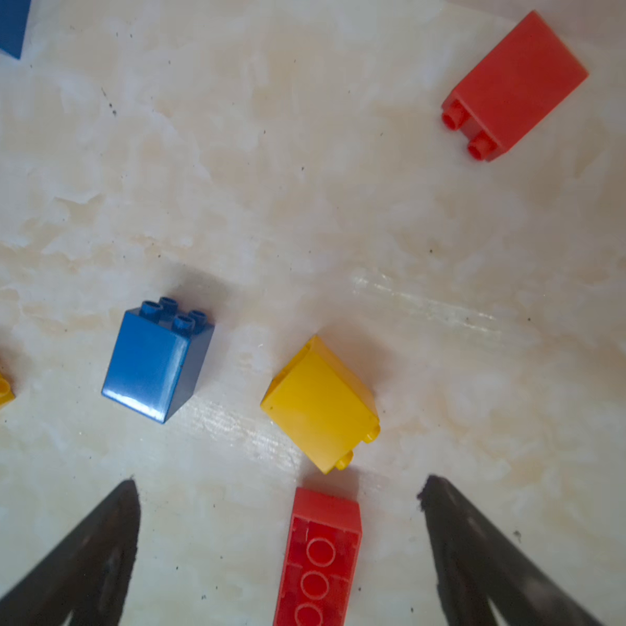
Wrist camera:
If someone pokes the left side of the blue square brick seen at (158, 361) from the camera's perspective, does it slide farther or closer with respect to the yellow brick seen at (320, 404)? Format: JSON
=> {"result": "closer"}
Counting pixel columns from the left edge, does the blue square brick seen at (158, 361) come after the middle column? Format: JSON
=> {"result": "no"}
